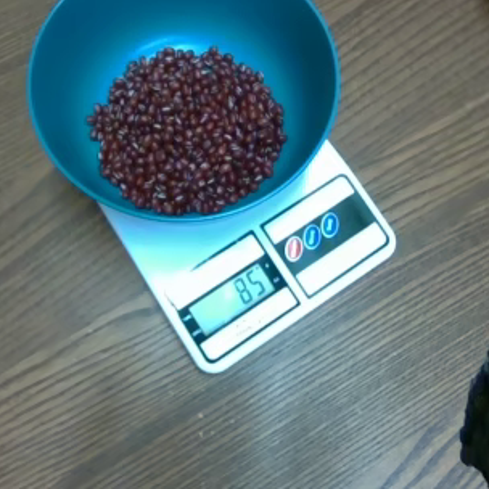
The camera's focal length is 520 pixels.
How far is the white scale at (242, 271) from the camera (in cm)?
33.8
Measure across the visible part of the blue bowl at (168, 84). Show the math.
Actual size: about 16.7 cm
Opposite edges: (29, 94), (338, 72)
Size in the image = sqrt((338 - 29)^2 + (94 - 72)^2) = 310 px
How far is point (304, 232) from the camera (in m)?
0.339
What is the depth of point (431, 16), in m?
0.417
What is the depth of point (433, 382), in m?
0.329
